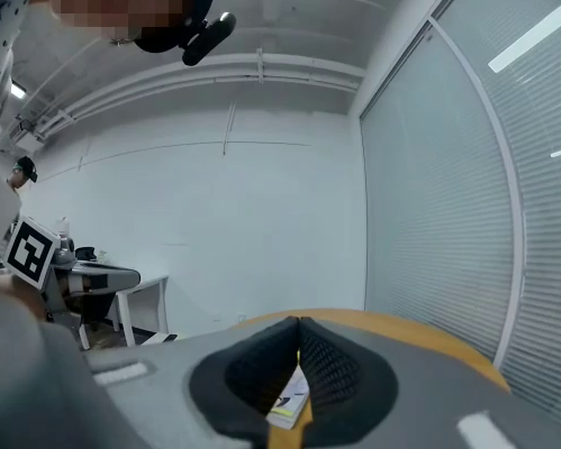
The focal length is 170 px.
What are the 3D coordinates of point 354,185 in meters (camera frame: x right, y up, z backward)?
(0.735, 0.398, -1.585)

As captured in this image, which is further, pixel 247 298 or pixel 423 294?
pixel 247 298

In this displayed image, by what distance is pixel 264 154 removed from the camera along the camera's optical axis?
1749 millimetres

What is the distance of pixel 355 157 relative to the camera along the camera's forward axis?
1.584 meters

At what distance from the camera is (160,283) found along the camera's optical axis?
5.076ft

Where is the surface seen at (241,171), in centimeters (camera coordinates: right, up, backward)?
(-40.9, 55.1, -172.1)

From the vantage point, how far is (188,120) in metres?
1.800

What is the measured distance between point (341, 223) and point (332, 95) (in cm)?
170.9

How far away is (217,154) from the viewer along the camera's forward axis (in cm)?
174.5

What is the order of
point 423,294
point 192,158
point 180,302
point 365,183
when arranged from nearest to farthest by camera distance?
point 423,294, point 365,183, point 180,302, point 192,158

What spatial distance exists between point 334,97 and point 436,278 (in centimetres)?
232.6

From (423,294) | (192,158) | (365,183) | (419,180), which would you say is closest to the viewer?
(423,294)

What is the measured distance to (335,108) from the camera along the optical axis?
6.059 feet

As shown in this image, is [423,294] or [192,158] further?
[192,158]

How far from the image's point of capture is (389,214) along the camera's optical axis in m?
1.055

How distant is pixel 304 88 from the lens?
74.74 inches

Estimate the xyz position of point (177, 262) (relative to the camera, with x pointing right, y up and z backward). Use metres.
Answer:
(-1.067, -0.371, -1.605)

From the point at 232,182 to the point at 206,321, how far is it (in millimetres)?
1446

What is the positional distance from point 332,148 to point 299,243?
3.615 feet

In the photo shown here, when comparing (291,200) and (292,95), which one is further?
(292,95)

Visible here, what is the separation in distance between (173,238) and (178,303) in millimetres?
678

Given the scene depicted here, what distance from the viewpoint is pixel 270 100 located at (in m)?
1.859

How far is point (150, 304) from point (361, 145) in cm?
275.0
